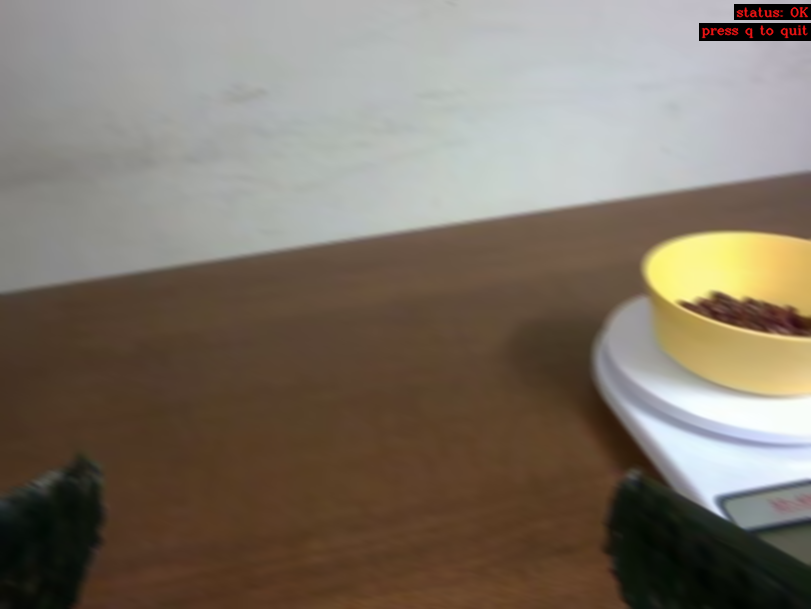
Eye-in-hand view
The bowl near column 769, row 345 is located 0.254m from the end effector's fingertips.
